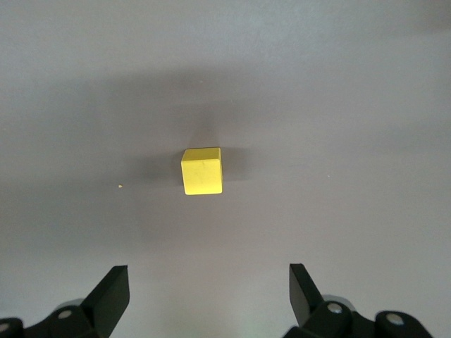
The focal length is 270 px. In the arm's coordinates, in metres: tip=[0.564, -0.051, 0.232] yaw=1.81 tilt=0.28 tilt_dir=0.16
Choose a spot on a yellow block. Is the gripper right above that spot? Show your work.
Yellow block: pixel (201, 162)
Where the gripper would land: (219, 160)
Offset right in the image ≈ -0.023 m
Offset up in the image ≈ -0.002 m
Image right, in the arm's axes = (cos(yaw), sin(yaw)) = (cos(1.81), sin(1.81)) = (-0.237, 0.972)
Image up, in the arm's axes = (-sin(yaw), cos(yaw)) = (-0.972, -0.237)
Move = offset right × image right + offset up × image up = -0.023 × (-0.237, 0.972) + (-0.002) × (-0.972, -0.237) = (0.007, -0.022) m
Goal = tip + move = (0.564, -0.051) + (0.007, -0.022) = (0.571, -0.073) m
Length of the move = √(0.007² + (-0.022)²) = 0.023 m
Lined up (within 0.02 m)? 0.023 ≥ 0.02, so no
